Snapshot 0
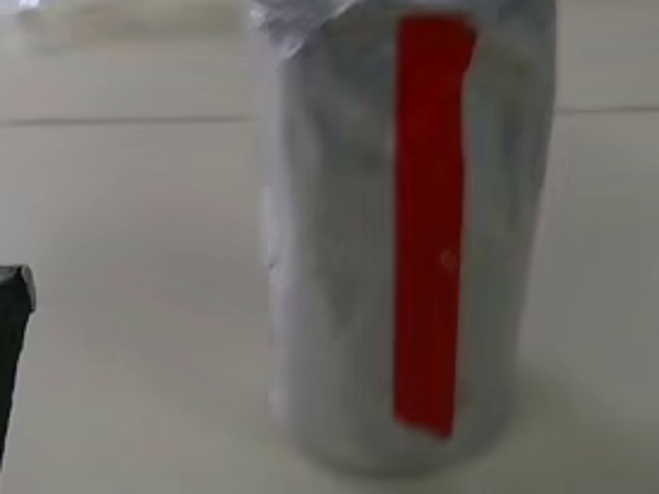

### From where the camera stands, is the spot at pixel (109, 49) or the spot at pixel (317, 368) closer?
the spot at pixel (317, 368)

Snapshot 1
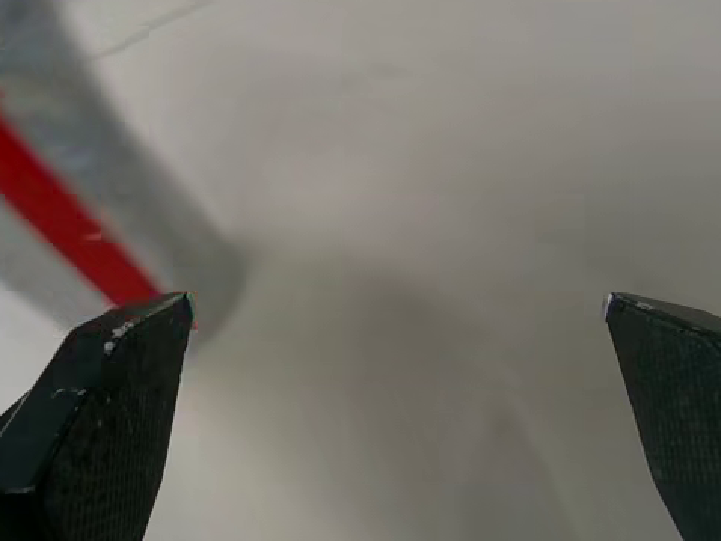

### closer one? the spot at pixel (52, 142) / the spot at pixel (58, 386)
the spot at pixel (58, 386)

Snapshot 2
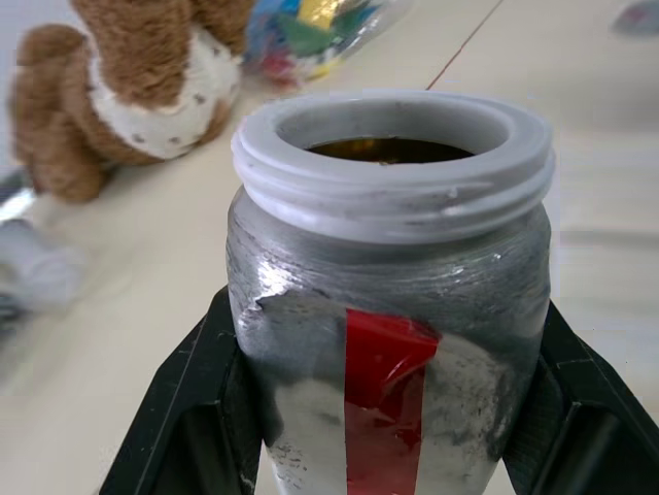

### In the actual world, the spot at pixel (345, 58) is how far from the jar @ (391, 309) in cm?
approximately 43.3 cm

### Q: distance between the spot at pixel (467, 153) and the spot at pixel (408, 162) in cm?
approximately 1.0 cm

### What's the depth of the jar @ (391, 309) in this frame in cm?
approximately 5.3 cm

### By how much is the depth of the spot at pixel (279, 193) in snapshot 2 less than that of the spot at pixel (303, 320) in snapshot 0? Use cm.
10.7 cm

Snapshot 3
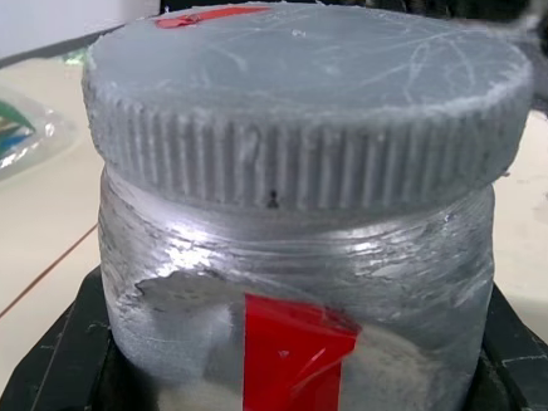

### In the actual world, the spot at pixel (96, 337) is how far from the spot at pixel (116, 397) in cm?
approximately 0.8 cm

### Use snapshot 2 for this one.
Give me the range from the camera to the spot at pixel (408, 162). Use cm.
approximately 7.1 cm

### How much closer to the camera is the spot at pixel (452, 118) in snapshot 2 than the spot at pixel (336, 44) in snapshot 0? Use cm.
6.4 cm

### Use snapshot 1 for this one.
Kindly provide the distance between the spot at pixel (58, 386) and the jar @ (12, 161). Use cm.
approximately 5.6 cm

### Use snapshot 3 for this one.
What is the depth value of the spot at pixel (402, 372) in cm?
approximately 5.8 cm

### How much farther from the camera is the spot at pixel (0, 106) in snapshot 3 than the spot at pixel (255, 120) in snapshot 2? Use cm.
33.5 cm

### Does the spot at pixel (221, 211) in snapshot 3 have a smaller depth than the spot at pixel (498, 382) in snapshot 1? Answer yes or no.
yes

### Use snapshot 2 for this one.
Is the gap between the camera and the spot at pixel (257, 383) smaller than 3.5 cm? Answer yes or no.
no

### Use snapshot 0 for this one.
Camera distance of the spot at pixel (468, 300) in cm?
approximately 15.2 cm

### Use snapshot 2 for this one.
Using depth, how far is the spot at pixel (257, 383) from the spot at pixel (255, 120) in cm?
approximately 4.2 cm

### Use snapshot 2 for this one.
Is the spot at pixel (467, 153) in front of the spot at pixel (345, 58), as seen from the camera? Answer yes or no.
yes

